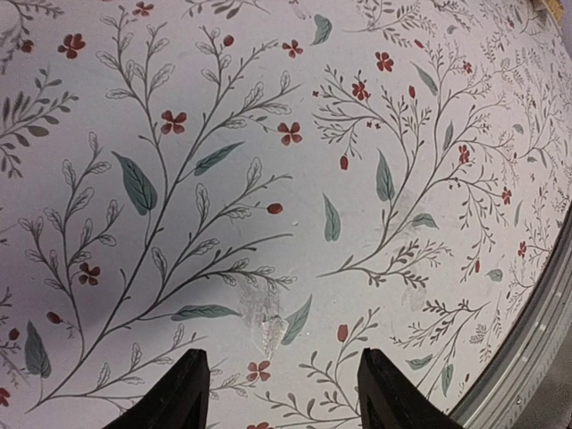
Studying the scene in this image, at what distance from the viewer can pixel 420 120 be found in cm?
19.5

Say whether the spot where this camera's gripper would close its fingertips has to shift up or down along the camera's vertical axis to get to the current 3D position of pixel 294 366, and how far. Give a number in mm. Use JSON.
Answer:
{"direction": "down", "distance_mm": 38}

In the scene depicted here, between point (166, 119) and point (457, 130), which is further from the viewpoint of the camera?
point (457, 130)

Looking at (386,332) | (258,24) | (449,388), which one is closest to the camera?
(258,24)

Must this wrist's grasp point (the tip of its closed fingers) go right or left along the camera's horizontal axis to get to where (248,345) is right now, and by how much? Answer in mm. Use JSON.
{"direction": "left", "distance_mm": 19}

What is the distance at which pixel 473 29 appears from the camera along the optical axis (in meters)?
0.23

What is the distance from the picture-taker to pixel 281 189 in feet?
0.53

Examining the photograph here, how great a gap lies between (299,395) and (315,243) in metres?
0.09

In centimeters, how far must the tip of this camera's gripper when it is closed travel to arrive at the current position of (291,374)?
7.8

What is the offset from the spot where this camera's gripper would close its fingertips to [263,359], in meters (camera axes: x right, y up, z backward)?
(-0.011, -0.030, -0.060)

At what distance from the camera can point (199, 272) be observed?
14.5cm

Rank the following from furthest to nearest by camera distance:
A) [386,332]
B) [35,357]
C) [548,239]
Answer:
1. [548,239]
2. [386,332]
3. [35,357]

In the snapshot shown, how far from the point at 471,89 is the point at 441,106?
0.06 metres

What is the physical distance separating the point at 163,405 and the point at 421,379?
204 mm

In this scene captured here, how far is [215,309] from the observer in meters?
0.15

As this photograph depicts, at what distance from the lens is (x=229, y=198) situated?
0.496 ft

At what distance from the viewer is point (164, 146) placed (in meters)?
0.14

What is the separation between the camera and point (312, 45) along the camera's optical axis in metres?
0.17

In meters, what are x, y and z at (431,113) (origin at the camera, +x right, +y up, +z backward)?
(0.109, 0.071, -0.199)

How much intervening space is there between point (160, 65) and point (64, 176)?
2.98 inches

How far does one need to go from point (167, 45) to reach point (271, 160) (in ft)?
0.29

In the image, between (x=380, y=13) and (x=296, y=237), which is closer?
(x=296, y=237)

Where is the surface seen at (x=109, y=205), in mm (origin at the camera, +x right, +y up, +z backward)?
(-85, 3, -132)

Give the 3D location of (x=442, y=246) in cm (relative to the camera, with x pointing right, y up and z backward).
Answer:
(11.5, -2.6, -19.8)

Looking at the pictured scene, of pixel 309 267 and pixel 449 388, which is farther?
pixel 449 388

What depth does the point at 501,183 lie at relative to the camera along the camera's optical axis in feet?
0.74
